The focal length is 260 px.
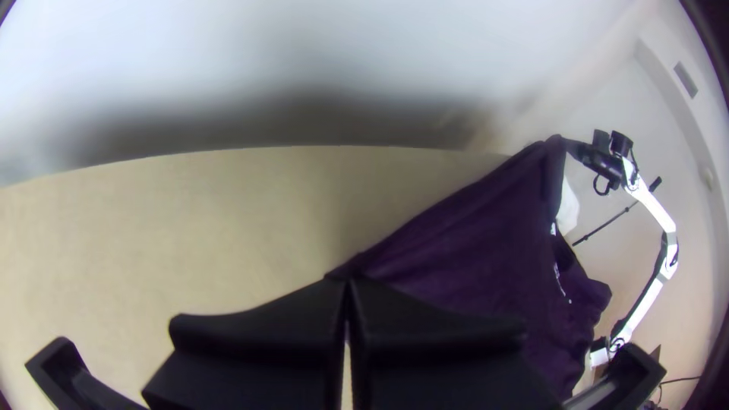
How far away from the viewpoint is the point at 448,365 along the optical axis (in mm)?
39

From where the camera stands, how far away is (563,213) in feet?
1.862

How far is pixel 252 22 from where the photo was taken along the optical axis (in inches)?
10.55

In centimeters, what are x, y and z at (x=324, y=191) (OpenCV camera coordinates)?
(-1.9, -1.6, 22.8)

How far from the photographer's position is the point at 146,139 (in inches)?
13.39

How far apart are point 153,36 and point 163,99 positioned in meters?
0.111

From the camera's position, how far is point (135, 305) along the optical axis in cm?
11.1

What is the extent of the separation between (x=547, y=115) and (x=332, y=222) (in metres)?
1.467

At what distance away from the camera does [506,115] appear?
2.876 ft

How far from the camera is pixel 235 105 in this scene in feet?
1.266

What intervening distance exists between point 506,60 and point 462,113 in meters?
0.234

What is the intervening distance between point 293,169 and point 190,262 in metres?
0.117

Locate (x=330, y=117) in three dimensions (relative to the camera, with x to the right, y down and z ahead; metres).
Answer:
(-0.032, -0.194, 0.522)

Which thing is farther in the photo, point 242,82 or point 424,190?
point 242,82

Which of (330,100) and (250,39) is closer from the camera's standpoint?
(250,39)

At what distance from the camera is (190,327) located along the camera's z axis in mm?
37

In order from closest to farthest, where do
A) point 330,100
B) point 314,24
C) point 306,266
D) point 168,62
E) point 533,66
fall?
point 306,266, point 168,62, point 314,24, point 330,100, point 533,66
